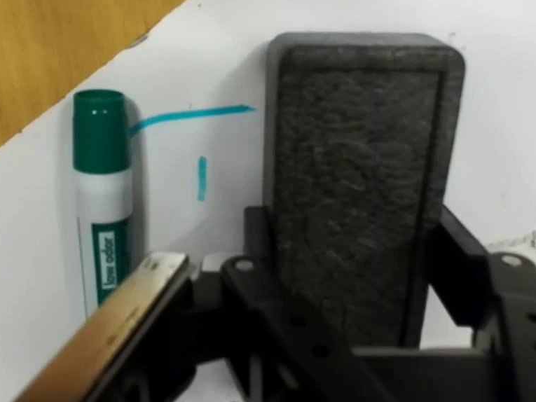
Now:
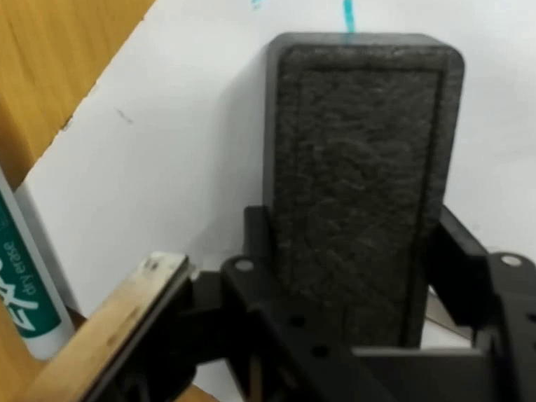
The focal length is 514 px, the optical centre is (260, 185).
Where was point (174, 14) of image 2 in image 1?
[139, 73]
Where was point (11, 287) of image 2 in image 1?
moved
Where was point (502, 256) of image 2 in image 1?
on the gripper
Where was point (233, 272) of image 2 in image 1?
on the gripper
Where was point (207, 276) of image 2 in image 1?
on the gripper
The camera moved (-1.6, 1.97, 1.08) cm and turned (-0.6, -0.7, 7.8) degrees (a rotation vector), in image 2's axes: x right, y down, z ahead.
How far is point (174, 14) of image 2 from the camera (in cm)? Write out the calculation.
In image 1: (139, 73)
Lens distortion: small
Without the rotation = (139, 73) rotated by (0.6, 0.7, -7.8) degrees = (131, 85)
Parallax in y = 85 - 14 = 71 px
Pixels from centre = 85 - 185 = -100 px
Depth = (focal length * move down - pixels from centre * move ahead) / parallax = (514 * 1.97 - (-100) * 1.08) / 71 = (1012.58 - (-108)) / 71 = 1120.58 / 71 = 15.8 cm
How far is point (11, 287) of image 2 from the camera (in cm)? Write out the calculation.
In image 1: it moved, so can't triangulate
Depth by eye: about 17.3 cm
